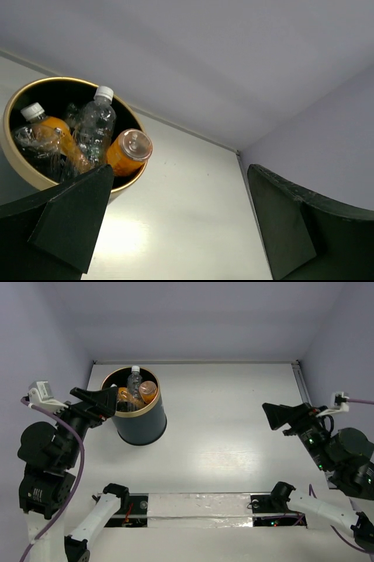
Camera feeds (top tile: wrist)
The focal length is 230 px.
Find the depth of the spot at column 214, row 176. Around 0.942 m
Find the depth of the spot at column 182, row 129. Around 0.974 m
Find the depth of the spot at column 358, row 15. Around 0.689 m
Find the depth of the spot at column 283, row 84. Around 0.879 m
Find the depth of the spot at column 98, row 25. Around 0.623 m
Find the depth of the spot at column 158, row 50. Around 0.703 m
